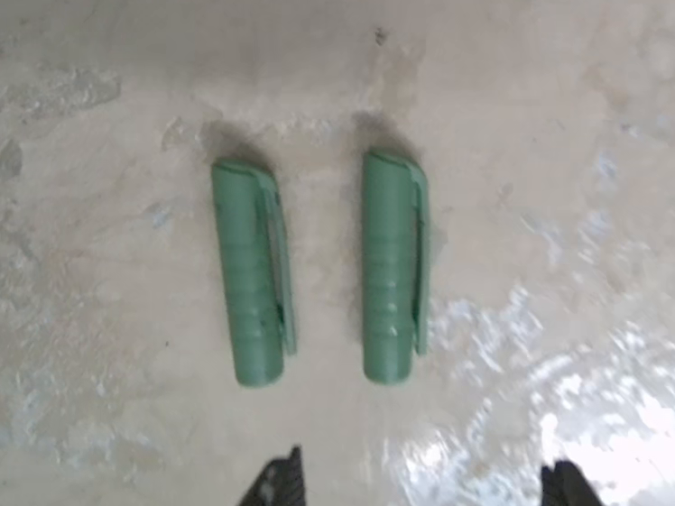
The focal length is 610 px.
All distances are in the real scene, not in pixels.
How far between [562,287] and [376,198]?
0.06 meters

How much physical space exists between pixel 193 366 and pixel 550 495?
0.12 meters

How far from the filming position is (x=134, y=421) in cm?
20.3

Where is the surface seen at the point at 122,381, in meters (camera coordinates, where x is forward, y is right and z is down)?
(0.200, -0.062, 0.034)

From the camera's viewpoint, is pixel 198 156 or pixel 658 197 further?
pixel 198 156

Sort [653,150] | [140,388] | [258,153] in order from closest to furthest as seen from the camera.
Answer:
[653,150] < [258,153] < [140,388]

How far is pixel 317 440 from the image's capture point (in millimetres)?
191

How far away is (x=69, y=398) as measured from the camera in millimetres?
206

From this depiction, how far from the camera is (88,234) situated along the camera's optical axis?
0.613ft

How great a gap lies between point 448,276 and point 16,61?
0.13 metres

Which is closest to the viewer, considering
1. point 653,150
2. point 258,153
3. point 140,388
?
point 653,150

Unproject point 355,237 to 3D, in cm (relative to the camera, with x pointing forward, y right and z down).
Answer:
(16.8, 0.6, -0.5)

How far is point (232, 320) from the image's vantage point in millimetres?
172

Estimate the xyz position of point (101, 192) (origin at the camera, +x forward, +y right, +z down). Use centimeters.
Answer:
(18.2, -6.5, -1.8)

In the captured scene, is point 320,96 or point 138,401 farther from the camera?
point 138,401

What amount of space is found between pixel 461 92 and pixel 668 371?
0.09 meters

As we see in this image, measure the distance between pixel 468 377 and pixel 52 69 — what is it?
14.0 centimetres

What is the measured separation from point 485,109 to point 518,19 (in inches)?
0.90

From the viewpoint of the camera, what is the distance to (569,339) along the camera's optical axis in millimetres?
163

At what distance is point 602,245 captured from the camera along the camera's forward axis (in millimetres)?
153

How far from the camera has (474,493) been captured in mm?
185

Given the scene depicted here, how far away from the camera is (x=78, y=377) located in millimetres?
203

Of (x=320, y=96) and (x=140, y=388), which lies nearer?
(x=320, y=96)
